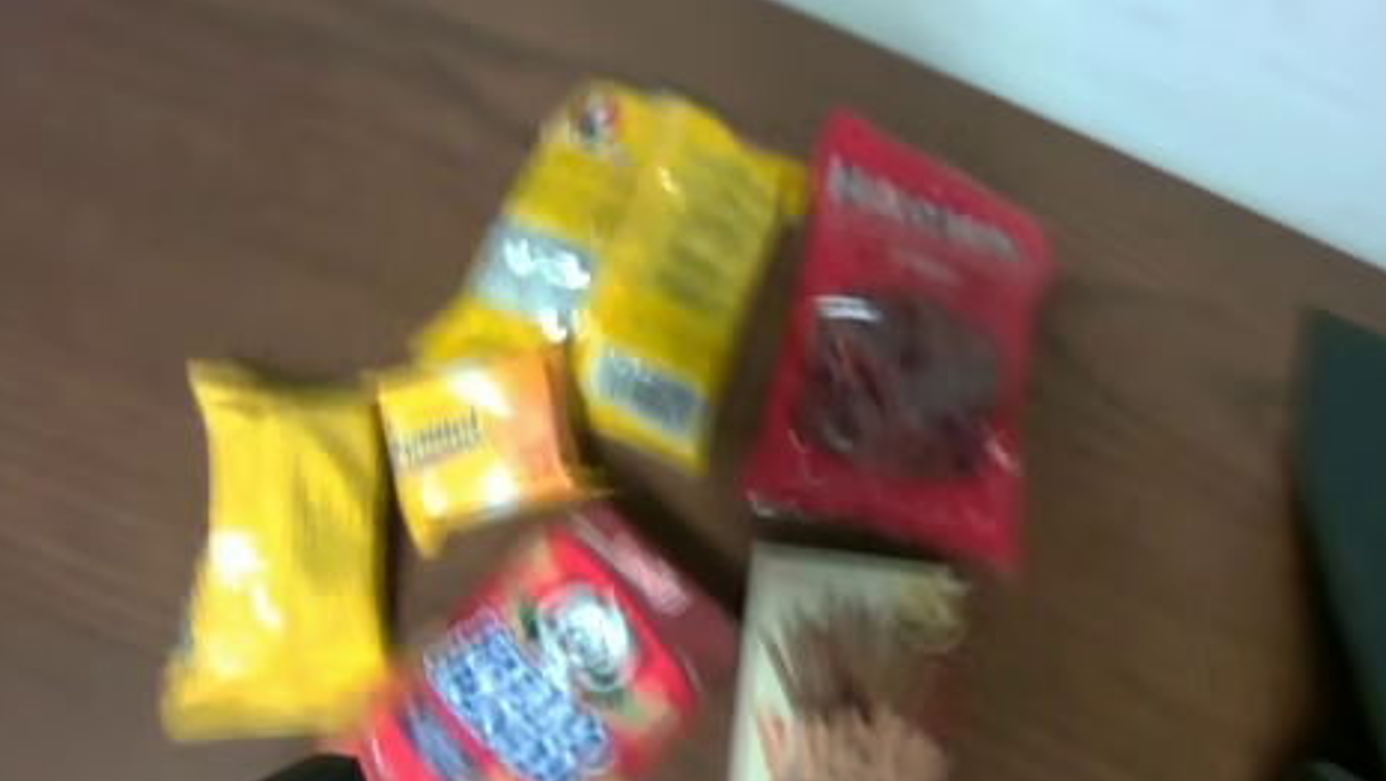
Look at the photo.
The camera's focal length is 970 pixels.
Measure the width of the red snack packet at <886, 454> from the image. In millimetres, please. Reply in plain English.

The estimated width of the red snack packet at <886, 454> is 95 millimetres.

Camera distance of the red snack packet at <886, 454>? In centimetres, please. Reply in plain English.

Looking through the camera, the red snack packet at <886, 454> is about 37 centimetres away.

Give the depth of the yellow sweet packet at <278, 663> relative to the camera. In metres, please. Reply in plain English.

From the viewpoint of this photo, the yellow sweet packet at <278, 663> is 0.30 metres away.

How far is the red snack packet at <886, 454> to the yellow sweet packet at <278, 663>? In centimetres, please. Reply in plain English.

A straight line from the red snack packet at <886, 454> to the yellow sweet packet at <278, 663> would be 22 centimetres long.

